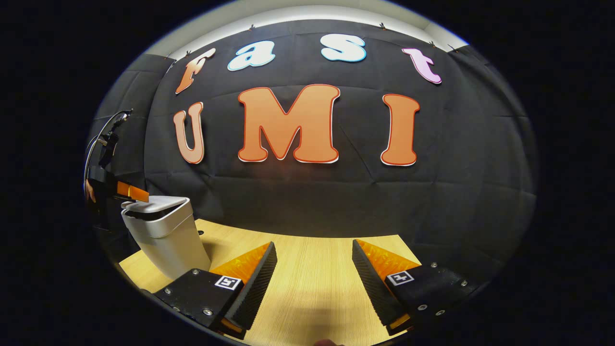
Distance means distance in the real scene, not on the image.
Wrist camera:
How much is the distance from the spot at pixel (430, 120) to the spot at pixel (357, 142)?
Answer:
34.1 centimeters
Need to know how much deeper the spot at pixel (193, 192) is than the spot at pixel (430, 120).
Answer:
18.4 centimeters
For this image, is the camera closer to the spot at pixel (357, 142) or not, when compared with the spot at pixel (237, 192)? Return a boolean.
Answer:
True
